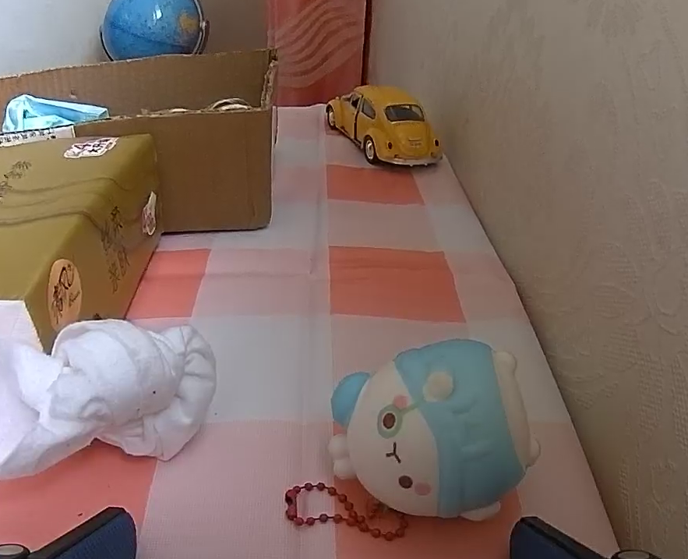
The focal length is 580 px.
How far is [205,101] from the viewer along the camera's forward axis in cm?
37.5

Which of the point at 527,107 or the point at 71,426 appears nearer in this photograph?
the point at 71,426

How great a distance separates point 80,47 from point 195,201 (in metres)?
1.129

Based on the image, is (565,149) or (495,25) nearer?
(565,149)

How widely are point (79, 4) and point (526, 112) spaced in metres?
1.198

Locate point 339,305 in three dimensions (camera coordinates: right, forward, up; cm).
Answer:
(-0.2, 23.7, -1.0)

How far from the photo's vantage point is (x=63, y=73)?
0.353 meters

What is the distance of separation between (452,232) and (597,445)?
14.9cm

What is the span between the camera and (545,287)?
23.4 cm

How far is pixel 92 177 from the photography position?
0.657 ft

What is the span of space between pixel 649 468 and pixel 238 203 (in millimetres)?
214

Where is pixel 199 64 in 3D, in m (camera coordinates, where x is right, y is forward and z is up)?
(-0.094, 0.362, 0.147)

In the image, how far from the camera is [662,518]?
0.136 meters

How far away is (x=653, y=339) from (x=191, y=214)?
214 mm

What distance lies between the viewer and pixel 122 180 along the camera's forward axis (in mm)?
214

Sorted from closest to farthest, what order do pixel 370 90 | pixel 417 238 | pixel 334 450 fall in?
pixel 334 450 → pixel 417 238 → pixel 370 90

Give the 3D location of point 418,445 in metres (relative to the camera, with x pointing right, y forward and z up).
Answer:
(0.018, 0.131, -0.038)

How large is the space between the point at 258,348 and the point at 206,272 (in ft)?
0.196

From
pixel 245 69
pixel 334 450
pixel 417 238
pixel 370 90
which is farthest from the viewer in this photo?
pixel 370 90

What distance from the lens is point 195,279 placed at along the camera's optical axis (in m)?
0.250

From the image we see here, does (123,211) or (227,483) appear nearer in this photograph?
(227,483)

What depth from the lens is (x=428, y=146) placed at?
371mm

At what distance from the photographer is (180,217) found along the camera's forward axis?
0.280m
